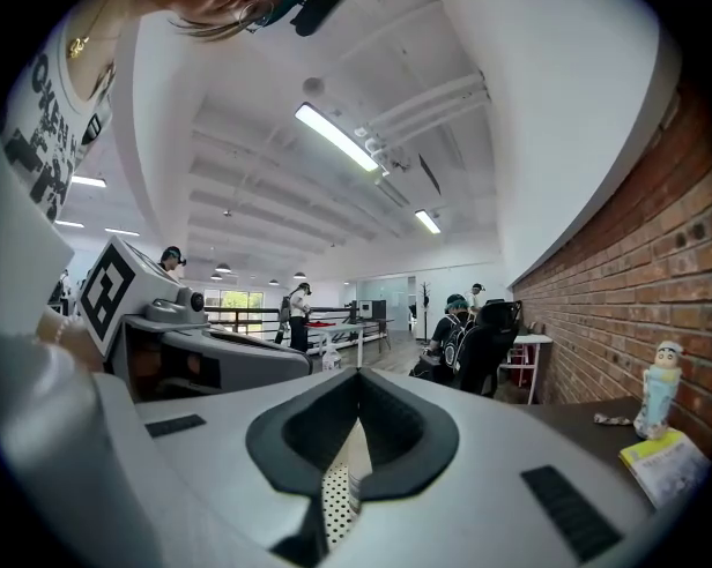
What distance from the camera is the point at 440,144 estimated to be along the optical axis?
1913 millimetres

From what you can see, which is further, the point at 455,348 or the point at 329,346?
the point at 455,348

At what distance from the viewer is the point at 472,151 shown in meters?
1.841

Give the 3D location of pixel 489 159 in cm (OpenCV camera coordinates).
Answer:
(198.0, -185.2, 186.7)

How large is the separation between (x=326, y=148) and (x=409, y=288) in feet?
13.756

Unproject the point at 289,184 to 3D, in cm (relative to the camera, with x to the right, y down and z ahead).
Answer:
(-140.8, -211.1, 325.6)

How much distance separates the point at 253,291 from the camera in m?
5.496

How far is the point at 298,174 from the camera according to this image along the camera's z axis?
9.341ft

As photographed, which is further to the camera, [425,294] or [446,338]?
[425,294]

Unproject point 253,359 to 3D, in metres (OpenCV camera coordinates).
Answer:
(-0.061, 0.045, 0.090)

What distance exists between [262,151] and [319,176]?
1.243 m

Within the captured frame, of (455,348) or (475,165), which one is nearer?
(455,348)

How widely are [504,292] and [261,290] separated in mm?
7251

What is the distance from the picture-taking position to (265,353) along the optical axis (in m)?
0.097

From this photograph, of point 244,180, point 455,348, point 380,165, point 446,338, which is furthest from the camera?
point 244,180

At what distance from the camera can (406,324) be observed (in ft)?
16.519

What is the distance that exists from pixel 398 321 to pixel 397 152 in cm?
436.8

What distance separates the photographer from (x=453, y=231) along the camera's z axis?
14.699 feet

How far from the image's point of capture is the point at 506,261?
2.874m

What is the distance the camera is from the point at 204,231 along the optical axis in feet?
14.104

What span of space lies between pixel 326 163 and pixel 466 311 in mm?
3042

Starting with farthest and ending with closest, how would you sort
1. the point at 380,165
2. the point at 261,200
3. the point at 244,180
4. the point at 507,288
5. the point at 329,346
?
1. the point at 261,200
2. the point at 507,288
3. the point at 244,180
4. the point at 380,165
5. the point at 329,346

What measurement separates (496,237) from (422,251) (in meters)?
2.111
